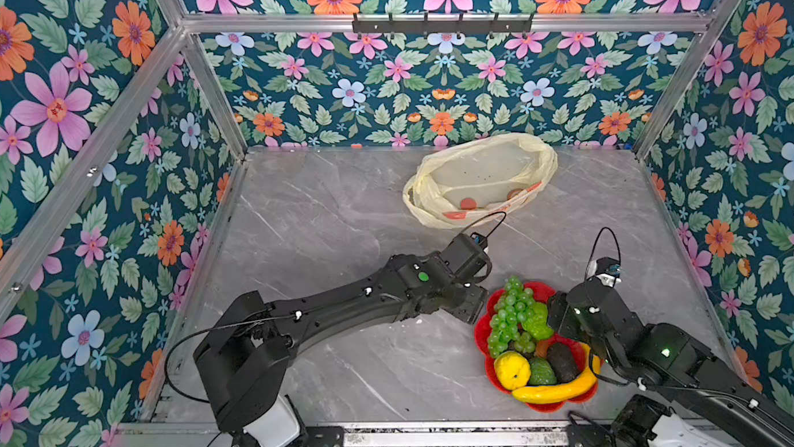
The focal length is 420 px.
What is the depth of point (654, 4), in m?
0.935
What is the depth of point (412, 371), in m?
0.845
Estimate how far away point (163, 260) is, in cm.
93.2
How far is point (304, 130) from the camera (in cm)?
121.4
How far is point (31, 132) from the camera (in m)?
0.613
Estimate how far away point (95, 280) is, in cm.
74.3
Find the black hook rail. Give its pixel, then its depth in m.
(425, 26), 0.942 m
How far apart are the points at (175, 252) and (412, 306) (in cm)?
68.6
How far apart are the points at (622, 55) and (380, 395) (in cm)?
95.6
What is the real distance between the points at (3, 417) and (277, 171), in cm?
73.1
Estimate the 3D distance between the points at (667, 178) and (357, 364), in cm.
94.6
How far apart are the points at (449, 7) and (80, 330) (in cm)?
93.6
